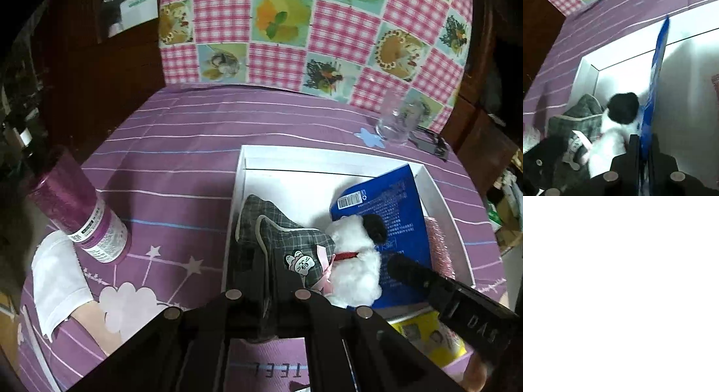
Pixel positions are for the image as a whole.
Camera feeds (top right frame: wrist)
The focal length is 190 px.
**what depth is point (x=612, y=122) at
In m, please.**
around 0.143 metres

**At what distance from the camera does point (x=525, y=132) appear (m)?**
around 0.299 metres

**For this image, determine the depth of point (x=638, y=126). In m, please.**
around 0.135 metres

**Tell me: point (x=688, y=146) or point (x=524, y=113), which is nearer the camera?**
point (x=688, y=146)

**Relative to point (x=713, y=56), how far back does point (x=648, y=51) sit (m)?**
around 0.069 metres

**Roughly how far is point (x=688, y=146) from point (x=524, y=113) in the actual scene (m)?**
around 0.456 metres

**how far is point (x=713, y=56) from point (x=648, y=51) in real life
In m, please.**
around 0.095 metres

